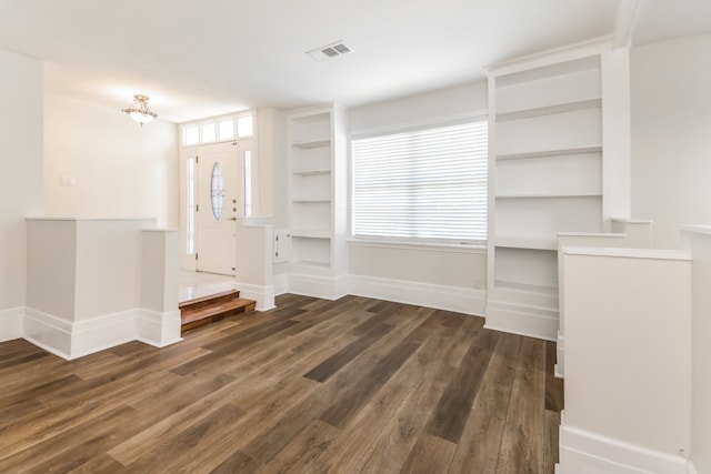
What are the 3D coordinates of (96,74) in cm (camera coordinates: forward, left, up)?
(357, 280, 175)

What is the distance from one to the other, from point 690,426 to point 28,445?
2957mm

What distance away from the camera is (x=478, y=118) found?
12.5ft

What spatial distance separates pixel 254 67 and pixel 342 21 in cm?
123

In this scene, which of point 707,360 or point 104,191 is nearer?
point 707,360

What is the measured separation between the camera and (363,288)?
186 inches

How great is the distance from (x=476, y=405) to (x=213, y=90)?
4.27 metres

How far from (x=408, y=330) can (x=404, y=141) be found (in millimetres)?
2439

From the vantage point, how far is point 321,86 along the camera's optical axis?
390 cm

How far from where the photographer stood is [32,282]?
3.09 metres

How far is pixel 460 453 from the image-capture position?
1.63 meters

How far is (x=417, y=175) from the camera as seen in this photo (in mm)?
4301

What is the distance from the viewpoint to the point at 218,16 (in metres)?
2.52

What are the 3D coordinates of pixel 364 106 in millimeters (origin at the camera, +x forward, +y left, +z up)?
(4633, -132, 1838)

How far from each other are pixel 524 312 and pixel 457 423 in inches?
71.7

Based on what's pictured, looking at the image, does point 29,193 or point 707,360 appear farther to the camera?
point 29,193

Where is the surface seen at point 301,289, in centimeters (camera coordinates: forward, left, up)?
(484, 79, -76)

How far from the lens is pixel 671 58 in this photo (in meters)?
2.96

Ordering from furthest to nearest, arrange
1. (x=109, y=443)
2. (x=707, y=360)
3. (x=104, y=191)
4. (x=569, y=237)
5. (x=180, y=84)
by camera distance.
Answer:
(x=104, y=191) → (x=180, y=84) → (x=569, y=237) → (x=109, y=443) → (x=707, y=360)

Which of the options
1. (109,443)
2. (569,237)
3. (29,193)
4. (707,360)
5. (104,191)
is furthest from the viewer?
(104,191)

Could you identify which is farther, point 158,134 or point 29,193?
point 158,134

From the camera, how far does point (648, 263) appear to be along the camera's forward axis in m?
1.36

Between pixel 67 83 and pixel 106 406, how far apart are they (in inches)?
150
